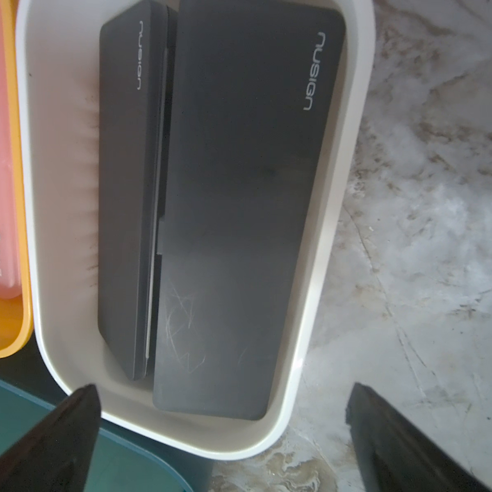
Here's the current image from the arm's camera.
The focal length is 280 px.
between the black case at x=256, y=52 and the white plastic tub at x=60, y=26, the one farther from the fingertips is the white plastic tub.
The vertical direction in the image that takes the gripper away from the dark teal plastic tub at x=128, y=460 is up.
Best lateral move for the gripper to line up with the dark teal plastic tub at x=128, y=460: left.
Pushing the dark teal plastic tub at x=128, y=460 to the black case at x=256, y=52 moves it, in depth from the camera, closer
